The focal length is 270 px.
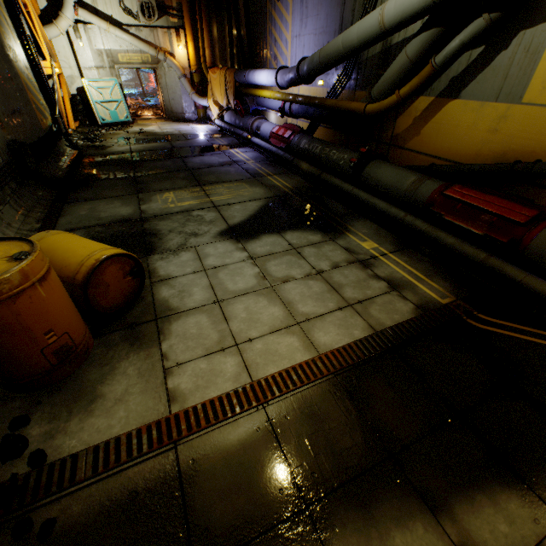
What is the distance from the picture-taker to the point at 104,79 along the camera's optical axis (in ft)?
44.2

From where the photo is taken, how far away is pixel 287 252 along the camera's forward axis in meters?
4.44

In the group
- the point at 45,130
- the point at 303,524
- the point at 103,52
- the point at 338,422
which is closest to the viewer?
the point at 303,524

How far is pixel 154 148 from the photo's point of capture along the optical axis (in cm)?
1028

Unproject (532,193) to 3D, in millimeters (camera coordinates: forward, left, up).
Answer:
(4473, -4256, 1307)

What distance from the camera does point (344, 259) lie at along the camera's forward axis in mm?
4281

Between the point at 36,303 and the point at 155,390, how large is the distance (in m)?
1.22

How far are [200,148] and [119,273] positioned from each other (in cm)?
863

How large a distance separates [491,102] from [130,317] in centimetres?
661

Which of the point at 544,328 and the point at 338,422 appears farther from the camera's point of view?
the point at 544,328

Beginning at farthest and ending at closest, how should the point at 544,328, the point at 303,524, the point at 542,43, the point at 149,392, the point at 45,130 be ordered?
1. the point at 45,130
2. the point at 542,43
3. the point at 544,328
4. the point at 149,392
5. the point at 303,524

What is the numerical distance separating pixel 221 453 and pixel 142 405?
84 cm

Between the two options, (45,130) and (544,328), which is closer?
(544,328)

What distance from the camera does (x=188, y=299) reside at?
354 cm

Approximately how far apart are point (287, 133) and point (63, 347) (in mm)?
8603

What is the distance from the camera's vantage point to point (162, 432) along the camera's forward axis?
87.1 inches

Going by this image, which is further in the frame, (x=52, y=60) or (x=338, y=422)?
(x=52, y=60)

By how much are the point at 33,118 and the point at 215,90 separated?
915 cm

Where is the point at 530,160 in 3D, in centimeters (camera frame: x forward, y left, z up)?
(440, -415, 181)

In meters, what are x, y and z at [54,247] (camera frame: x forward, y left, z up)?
(3.06, 2.45, 0.28)

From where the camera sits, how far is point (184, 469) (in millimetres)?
2023

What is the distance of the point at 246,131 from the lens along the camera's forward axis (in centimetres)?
1195

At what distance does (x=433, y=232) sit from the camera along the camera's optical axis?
4.44m
